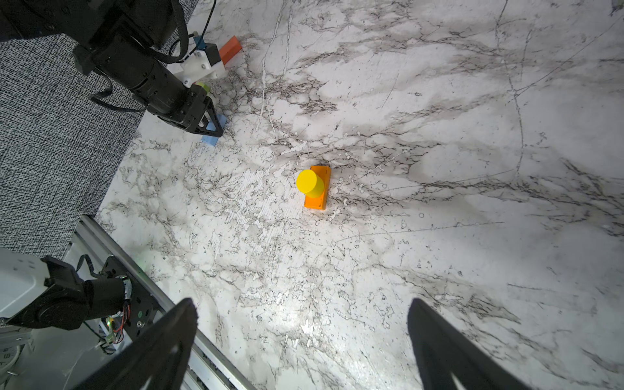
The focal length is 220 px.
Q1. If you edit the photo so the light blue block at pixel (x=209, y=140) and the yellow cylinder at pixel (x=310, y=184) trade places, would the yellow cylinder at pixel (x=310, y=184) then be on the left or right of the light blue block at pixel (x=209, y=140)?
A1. Left

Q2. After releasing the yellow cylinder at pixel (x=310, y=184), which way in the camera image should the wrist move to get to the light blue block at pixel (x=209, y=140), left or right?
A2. Left

